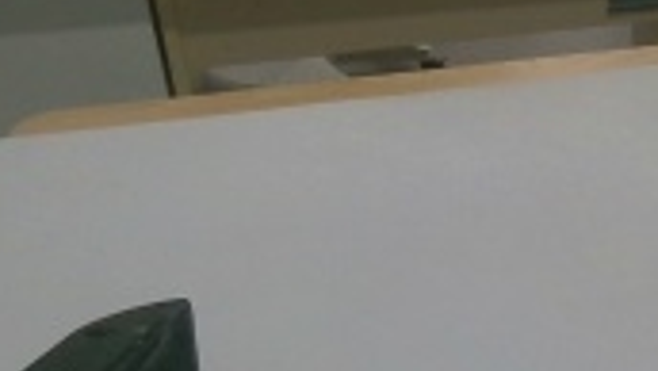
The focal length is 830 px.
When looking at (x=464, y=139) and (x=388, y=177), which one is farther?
(x=464, y=139)

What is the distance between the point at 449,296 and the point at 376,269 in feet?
0.100

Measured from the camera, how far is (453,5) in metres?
1.516

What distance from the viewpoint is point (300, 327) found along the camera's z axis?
0.261 m

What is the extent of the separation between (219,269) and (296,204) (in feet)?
0.172

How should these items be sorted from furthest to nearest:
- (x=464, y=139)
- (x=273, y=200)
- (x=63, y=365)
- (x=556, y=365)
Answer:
(x=464, y=139), (x=273, y=200), (x=556, y=365), (x=63, y=365)

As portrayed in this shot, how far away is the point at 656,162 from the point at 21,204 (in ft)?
0.865

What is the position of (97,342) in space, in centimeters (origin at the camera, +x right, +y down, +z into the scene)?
(-2.3, 1.6, 8.7)

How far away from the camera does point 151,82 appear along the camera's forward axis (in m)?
1.460

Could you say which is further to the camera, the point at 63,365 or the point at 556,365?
the point at 556,365

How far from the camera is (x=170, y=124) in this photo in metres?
0.427

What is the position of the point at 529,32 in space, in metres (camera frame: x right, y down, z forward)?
(0.380, -0.288, 1.559)

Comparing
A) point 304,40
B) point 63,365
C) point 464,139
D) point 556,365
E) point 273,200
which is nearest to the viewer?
point 63,365

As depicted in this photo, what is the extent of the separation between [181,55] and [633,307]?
131.0cm

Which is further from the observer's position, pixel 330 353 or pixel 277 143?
pixel 277 143

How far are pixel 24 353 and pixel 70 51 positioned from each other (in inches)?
47.92

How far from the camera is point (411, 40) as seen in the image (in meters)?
1.537

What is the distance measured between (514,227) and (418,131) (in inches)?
4.10

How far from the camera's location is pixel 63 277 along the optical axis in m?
0.304

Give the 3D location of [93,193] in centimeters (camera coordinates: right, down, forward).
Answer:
(-9.3, 0.5, 36.4)

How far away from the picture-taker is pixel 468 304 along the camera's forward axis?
0.263 metres

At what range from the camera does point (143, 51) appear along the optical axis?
4.716ft

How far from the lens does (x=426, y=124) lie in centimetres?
40.5
